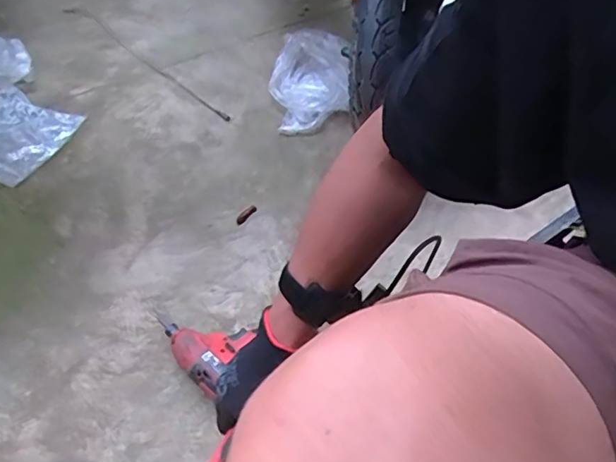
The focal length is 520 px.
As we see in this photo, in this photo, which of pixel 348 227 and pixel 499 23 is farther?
pixel 348 227

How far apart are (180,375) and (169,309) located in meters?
0.097

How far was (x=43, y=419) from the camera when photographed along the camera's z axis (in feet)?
1.984

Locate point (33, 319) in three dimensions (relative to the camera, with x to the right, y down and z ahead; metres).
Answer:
(-0.364, 0.117, 0.681)

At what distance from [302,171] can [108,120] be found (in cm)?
37.9

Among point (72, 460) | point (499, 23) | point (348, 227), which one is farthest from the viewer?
point (72, 460)

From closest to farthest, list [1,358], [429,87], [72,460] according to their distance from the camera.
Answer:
[429,87] < [72,460] < [1,358]

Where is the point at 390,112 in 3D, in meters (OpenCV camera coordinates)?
(0.055, -0.080, 0.351)

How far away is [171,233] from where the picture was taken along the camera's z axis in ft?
2.550

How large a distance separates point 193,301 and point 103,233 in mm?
188

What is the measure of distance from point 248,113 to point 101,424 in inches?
22.74

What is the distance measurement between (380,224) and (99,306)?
1.518 feet

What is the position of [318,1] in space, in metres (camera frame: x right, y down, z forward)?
(0.022, -0.498, 1.122)

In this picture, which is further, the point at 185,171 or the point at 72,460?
the point at 185,171

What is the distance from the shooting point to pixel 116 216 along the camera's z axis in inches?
31.66

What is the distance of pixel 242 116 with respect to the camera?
94.7 cm

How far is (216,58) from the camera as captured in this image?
3.643 ft

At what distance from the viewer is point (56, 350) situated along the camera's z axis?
0.657 meters

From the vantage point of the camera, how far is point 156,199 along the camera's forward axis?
0.838 m

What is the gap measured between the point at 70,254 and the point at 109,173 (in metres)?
0.173

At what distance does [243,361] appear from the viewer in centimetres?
50.0

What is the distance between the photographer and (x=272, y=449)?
0.145 m
